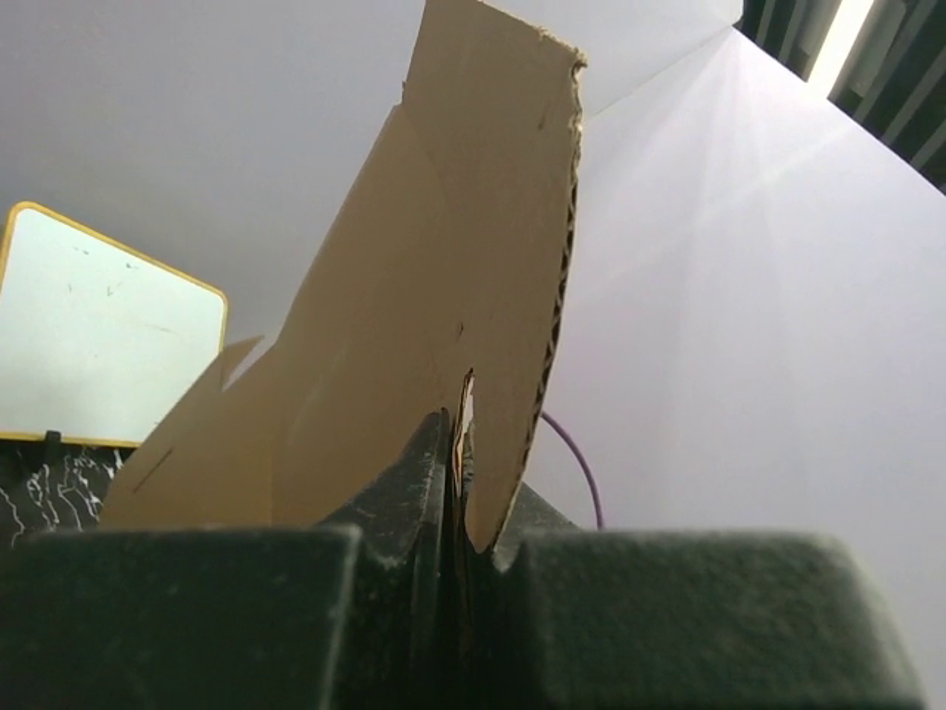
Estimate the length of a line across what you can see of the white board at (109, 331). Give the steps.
Real size ≈ 20.9 cm
Opposite edges: (103, 444), (115, 243)
Apparent size = sqrt((115 - 103)^2 + (444 - 243)^2) = 201 px
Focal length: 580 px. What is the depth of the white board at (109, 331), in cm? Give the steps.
Depth = focal length * real size / apparent size = 580 * 20.9 / 201 = 60.3 cm
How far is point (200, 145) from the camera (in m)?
0.615
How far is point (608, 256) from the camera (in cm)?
79.8
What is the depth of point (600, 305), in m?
0.784
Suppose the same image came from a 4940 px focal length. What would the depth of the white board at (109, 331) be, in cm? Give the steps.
Depth = focal length * real size / apparent size = 4940 * 20.9 / 201 = 513.7 cm
